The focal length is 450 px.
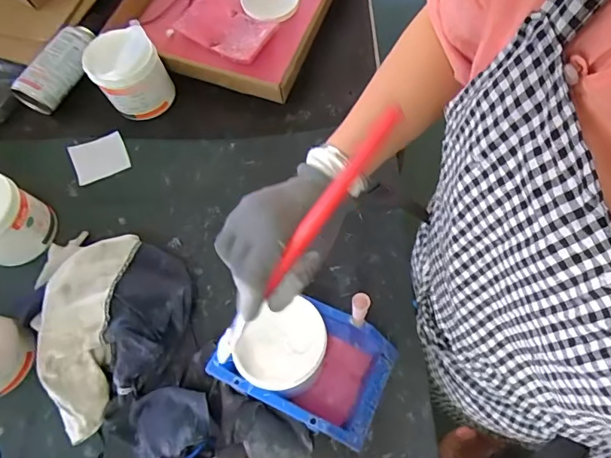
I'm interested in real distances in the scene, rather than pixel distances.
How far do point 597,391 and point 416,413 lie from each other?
348 millimetres

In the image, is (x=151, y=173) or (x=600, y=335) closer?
(x=600, y=335)

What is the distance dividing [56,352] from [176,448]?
172 millimetres

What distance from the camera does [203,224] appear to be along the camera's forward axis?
2.123 feet

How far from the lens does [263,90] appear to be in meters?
0.685

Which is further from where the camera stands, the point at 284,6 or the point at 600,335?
the point at 284,6

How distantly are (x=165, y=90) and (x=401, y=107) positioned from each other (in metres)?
0.428

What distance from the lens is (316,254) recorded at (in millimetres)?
388

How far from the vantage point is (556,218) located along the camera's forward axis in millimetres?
208

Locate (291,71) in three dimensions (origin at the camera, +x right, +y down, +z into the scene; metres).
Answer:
(-0.019, -0.244, 0.677)

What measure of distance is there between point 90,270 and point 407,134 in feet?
1.303

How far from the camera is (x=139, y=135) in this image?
28.00 inches

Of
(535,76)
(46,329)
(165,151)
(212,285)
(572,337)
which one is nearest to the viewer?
(535,76)

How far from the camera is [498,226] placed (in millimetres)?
258

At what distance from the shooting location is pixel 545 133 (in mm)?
205

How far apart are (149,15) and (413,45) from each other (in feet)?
1.820

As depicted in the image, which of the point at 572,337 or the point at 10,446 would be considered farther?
the point at 10,446

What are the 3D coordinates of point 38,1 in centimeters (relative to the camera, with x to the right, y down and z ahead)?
(-43.8, -38.1, 77.9)

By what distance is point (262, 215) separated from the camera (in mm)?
388

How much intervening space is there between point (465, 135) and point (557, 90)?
0.076 metres

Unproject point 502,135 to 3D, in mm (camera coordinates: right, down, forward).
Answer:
(108, -52, 230)

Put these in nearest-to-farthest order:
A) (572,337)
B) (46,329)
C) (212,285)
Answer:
(572,337) < (46,329) < (212,285)

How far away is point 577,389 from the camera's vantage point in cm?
23.9
